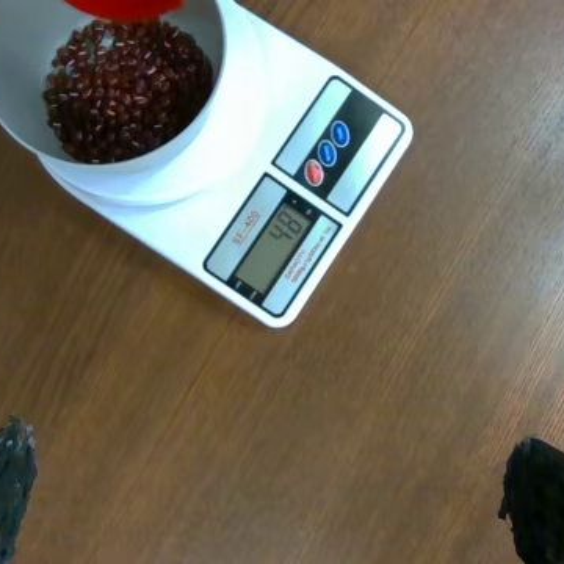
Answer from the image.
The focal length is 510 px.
the scale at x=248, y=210 fingertip range:
22 cm
fingertips to the white bowl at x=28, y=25:
left: 13 cm, then up: 8 cm, then forward: 23 cm
